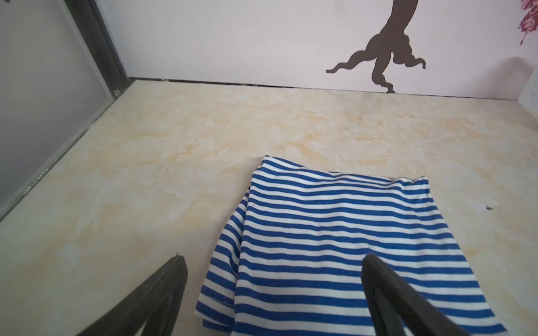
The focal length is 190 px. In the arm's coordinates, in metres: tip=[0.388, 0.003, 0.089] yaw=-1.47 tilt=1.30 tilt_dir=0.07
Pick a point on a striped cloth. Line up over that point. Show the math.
Striped cloth: pixel (311, 219)
Spot straight below the gripper: (262, 309)
Offset right in the image ≈ 0.051 m
Offset up in the image ≈ 0.074 m
Image right, in the arm's axes = (cos(yaw), sin(yaw)) = (cos(-1.47), sin(-1.47)) = (0.101, -0.995)
Image up, in the arm's axes = (-sin(yaw), cos(yaw)) = (0.995, 0.101)
Move = offset right × image right + offset up × image up = 0.051 × (0.101, -0.995) + 0.074 × (0.995, 0.101) = (0.079, -0.043) m
Target = tip + move = (0.388, 0.003) + (0.079, -0.043) = (0.467, -0.040) m
Distance to move = √(0.079² + (-0.043)²) = 0.090 m
Lined up before moving (within 0.02 m)? 0.090 ≥ 0.02, so no
